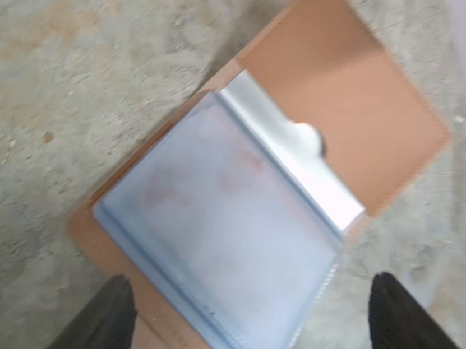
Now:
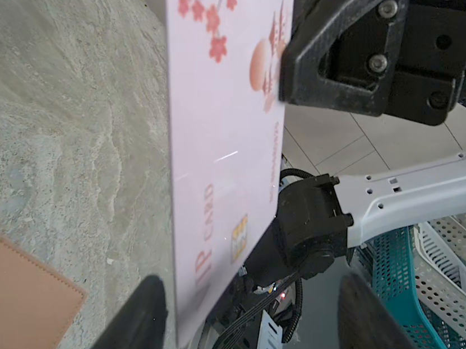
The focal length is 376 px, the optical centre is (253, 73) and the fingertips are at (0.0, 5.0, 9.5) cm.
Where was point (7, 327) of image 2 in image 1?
[359, 135]
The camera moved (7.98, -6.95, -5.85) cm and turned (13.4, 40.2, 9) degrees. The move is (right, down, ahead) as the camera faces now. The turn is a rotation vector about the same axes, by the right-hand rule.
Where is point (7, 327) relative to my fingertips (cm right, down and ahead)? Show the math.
In image 1: (359, 135)
Lens distortion: small
Corrected for the turn = (359, 135) rotated by (-13.4, -40.2, -9) degrees = (98, 243)
Parallax in x = 98 - 7 = 91 px
Pixels from centre = 98 - 253 = -155 px
Depth = (focal length * move right - pixels from centre * move ahead) / parallax = (376 * 7.98 - (-155) * (-5.85)) / 91 = (3000.48 - 906.75) / 91 = 2093.73 / 91 = 23.0 cm
Right of the camera ≈ -15.0 cm
Down from the camera ≈ 14.6 cm
From the fingertips = (right, down, depth) - fingertips = (-15.0, 14.6, 23.0) - (0.0, 5.0, 9.5) = (-15.0, 9.6, 13.5) cm
Between the fingers? no
